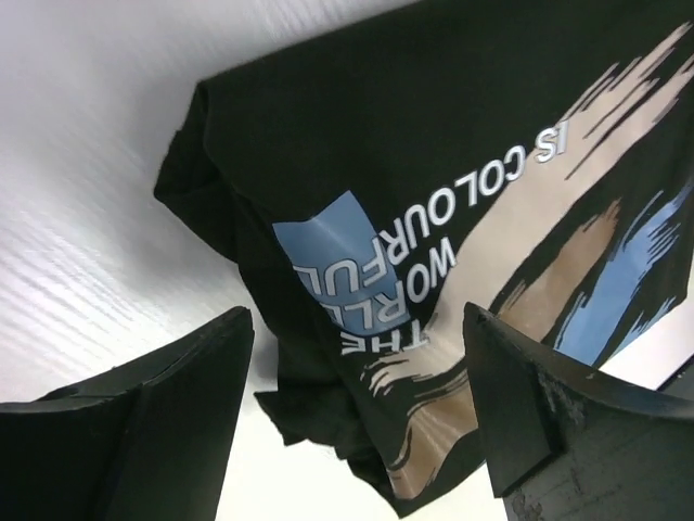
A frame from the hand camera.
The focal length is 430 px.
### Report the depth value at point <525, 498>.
Approximately 9.2 cm.

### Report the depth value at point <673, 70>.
Approximately 17.8 cm.

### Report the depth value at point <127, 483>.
Approximately 7.0 cm.

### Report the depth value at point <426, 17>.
Approximately 12.8 cm.

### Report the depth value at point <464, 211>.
Approximately 15.7 cm.

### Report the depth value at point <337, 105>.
Approximately 12.1 cm.

